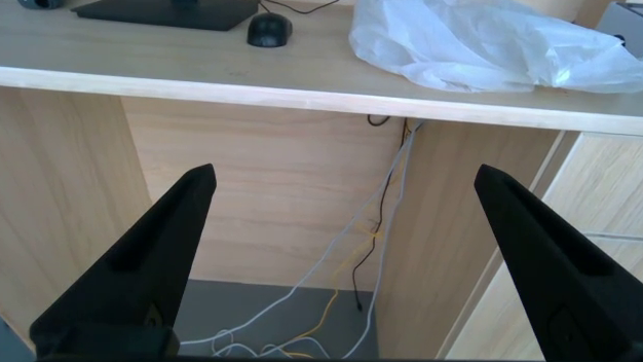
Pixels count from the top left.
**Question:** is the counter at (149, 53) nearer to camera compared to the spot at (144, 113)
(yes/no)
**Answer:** yes

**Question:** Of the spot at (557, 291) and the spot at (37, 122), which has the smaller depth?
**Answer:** The spot at (557, 291) is closer to the camera.

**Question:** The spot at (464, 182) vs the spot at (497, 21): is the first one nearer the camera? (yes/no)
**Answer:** no

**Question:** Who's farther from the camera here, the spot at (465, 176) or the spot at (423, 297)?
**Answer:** Probably the spot at (423, 297).

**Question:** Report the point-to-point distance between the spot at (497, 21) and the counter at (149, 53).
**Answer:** Roughly 14 inches.

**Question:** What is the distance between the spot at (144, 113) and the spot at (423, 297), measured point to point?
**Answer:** I get 32 inches.

